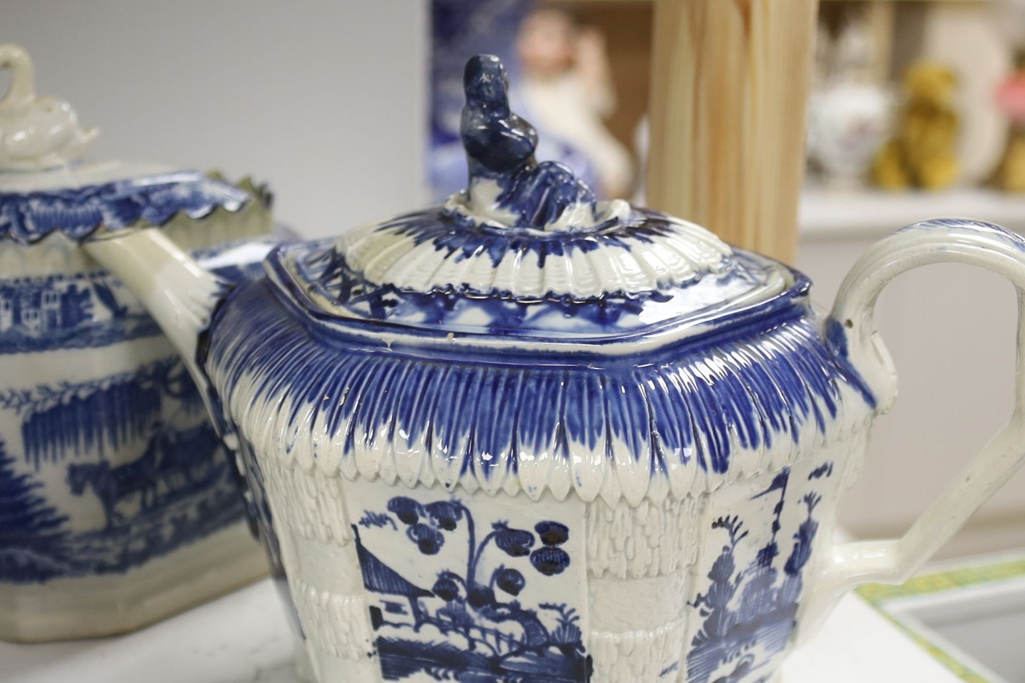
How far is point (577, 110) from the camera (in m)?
2.443
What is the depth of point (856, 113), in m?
2.486
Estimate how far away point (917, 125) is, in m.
2.545
